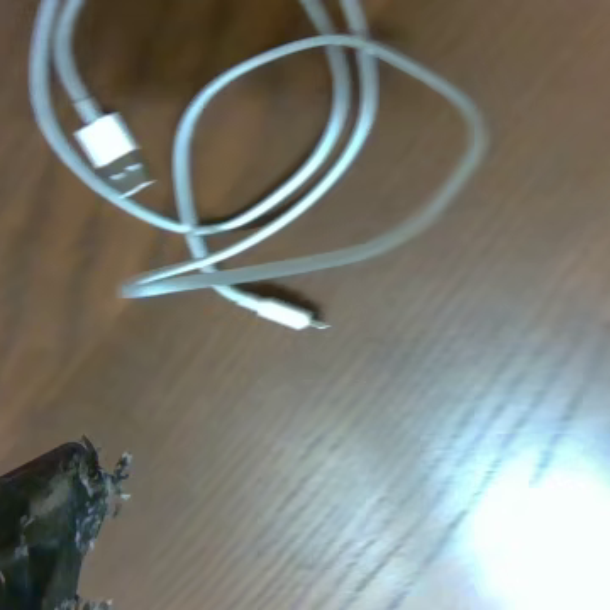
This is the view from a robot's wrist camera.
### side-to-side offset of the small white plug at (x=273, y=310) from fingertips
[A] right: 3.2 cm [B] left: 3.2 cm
B

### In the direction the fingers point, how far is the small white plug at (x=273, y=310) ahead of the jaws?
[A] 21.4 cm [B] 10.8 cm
B

